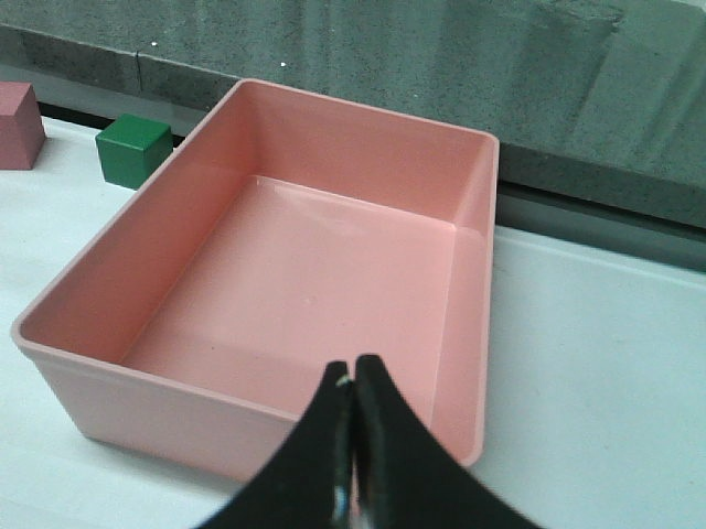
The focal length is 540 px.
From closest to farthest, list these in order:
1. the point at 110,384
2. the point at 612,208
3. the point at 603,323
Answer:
the point at 110,384
the point at 603,323
the point at 612,208

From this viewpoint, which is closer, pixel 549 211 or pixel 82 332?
pixel 82 332

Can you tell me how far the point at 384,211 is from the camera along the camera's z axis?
54.4 centimetres

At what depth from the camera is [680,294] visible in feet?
1.70

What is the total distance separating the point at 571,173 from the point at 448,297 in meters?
0.16

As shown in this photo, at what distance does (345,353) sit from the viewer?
1.336 feet

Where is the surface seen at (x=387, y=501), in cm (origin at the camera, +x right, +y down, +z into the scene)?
(0.5, 3.0, 6.5)

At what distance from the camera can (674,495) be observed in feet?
1.19

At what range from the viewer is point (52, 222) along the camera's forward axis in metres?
0.48

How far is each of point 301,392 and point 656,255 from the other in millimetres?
390

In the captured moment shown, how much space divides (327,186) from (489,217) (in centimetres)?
19.6

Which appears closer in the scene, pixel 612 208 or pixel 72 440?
pixel 72 440

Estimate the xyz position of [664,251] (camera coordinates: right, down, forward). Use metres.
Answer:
(0.311, 0.000, 0.541)

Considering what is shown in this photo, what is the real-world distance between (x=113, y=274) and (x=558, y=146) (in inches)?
15.45

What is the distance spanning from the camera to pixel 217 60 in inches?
20.99

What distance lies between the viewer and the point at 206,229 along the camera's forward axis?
476 millimetres

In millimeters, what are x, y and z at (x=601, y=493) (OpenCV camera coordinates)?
(165, 158, 358)

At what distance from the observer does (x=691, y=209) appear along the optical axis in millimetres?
495

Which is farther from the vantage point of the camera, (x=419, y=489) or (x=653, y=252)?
(x=653, y=252)

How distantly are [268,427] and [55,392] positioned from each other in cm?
12.7

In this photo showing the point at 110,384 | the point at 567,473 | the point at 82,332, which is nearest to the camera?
the point at 110,384

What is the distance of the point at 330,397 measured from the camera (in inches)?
3.69

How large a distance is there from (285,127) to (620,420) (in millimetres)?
373
